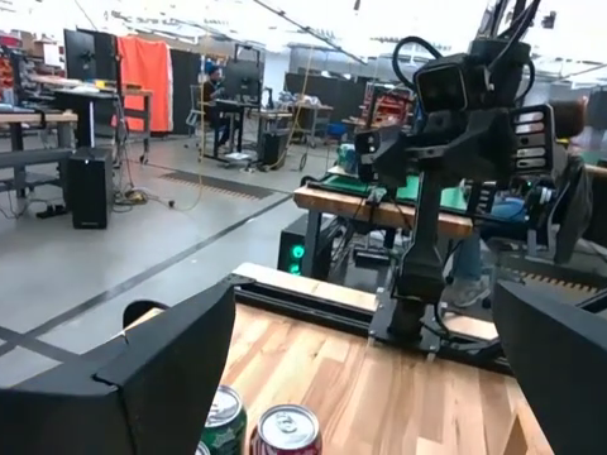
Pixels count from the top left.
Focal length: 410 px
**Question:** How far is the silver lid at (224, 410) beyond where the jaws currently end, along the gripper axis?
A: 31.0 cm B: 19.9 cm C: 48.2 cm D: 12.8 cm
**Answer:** B

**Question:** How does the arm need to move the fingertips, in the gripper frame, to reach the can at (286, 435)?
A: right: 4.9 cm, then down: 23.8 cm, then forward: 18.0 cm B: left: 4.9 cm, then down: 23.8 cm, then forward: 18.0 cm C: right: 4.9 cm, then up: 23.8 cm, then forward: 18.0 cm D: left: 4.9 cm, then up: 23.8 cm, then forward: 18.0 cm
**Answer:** B

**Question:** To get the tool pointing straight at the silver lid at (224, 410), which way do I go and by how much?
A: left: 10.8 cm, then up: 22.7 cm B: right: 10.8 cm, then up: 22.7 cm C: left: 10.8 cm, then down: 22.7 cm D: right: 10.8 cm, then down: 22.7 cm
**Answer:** C

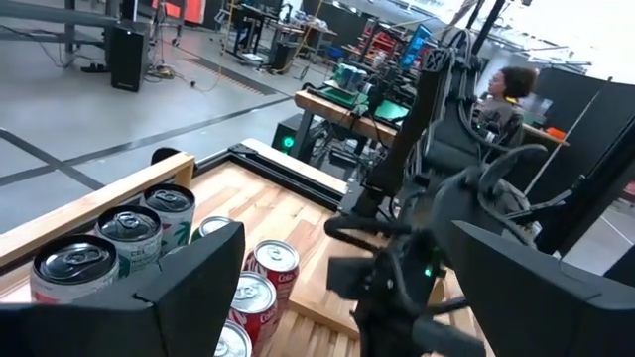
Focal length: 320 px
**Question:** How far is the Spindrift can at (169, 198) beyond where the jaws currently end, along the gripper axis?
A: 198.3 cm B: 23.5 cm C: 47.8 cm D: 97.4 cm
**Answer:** B

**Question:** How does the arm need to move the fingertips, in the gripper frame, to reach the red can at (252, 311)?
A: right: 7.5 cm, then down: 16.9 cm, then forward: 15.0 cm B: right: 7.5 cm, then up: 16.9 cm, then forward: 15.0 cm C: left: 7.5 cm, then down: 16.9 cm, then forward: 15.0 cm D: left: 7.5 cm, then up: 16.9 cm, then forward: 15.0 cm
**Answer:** C

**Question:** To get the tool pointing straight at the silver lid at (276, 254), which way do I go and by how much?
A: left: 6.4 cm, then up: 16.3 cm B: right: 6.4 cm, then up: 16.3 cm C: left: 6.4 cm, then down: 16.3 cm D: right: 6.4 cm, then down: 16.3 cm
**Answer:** C

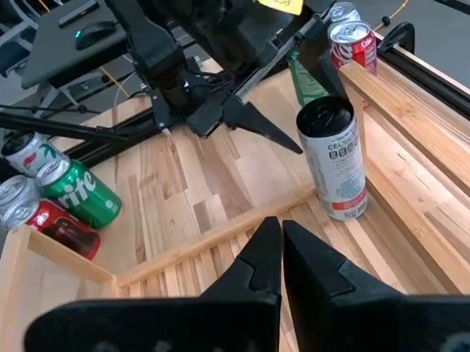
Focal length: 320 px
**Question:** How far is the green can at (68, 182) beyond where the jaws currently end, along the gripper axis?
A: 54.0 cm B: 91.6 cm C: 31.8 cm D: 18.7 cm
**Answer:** C

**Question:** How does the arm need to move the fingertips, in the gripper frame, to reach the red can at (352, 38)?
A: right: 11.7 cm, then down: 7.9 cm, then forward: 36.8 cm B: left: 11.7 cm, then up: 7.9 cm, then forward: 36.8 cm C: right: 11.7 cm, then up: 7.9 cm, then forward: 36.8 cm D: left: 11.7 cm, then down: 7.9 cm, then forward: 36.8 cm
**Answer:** C

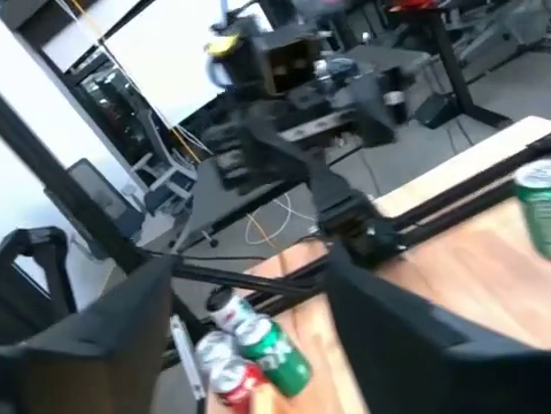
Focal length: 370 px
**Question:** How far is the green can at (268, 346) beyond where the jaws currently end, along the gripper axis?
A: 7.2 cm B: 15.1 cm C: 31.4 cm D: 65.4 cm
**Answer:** C

